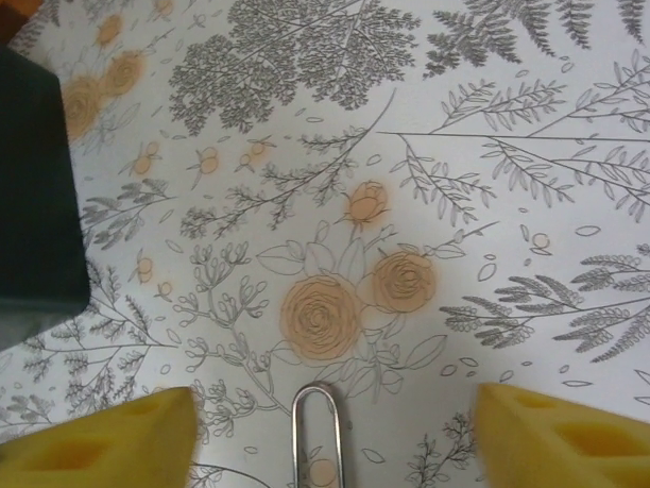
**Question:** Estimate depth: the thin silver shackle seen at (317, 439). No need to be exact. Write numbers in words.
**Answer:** One hundred seventy-nine millimetres

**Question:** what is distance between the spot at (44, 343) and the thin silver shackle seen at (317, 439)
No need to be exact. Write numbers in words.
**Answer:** One hundred eighty-one millimetres

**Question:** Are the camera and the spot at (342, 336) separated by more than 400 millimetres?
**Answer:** No

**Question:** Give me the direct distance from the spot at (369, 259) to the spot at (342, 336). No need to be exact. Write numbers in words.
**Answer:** Thirty-six millimetres

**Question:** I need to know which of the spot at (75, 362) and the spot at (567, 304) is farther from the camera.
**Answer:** The spot at (75, 362)

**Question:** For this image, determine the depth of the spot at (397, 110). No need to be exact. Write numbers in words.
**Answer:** One hundred ninety-one millimetres

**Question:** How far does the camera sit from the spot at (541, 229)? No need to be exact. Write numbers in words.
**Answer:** One hundred sixty-one millimetres

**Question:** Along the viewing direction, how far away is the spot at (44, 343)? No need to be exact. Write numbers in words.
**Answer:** Two hundred forty-nine millimetres

